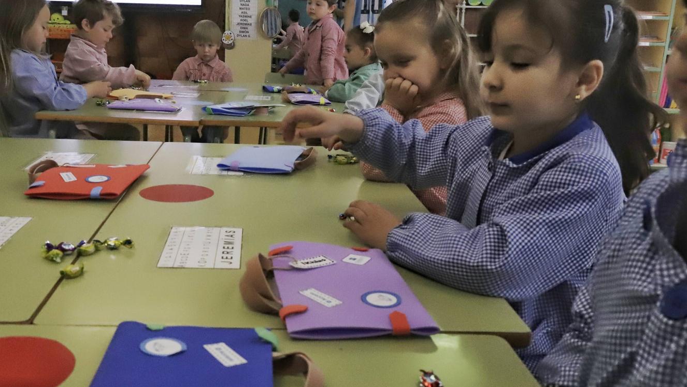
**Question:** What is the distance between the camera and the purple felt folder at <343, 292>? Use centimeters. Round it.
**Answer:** Roughly 107 cm from the viewpoint.

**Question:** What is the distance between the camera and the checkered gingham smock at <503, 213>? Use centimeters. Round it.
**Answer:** Roughly 122 cm from the viewpoint.

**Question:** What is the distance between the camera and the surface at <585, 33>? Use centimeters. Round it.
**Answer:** Roughly 129 cm from the viewpoint.

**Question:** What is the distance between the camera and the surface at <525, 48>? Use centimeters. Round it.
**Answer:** Roughly 129 cm from the viewpoint.

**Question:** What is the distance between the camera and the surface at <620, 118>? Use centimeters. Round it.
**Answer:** Roughly 144 cm from the viewpoint.

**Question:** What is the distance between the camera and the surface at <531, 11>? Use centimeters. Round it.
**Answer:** Roughly 129 cm from the viewpoint.

